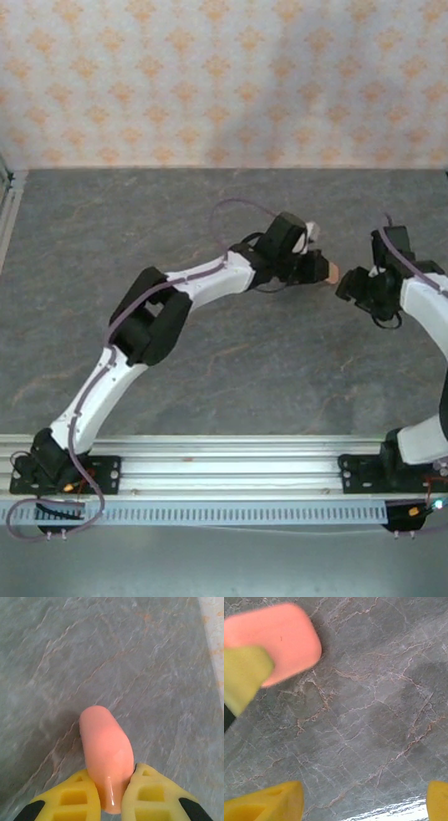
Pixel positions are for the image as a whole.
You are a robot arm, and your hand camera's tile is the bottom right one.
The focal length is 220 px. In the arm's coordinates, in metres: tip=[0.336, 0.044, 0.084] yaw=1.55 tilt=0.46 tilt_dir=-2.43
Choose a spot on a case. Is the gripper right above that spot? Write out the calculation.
Case: pixel (279, 631)
Spot straight below the gripper: (394, 747)
Gap right in the image ≈ -0.065 m
Gap up in the image ≈ 0.079 m
Image right, in the arm's axes = (cos(yaw), sin(yaw)) = (cos(1.55), sin(1.55)) = (0.021, 1.000)
Image up, in the arm's axes = (-sin(yaw), cos(yaw)) = (-1.000, 0.021)
Move = gap right · image right + gap up · image up = -0.065 · (0.021, 1.000) + 0.079 · (-1.000, 0.021) = (-0.080, -0.063) m
Goal = tip + move = (0.336, 0.044) + (-0.080, -0.063) = (0.256, -0.019) m
Length of the move = √((-0.080)² + (-0.063)²) = 0.102 m
Lined up (within 0.02 m)? 0.102 ≥ 0.02, so no
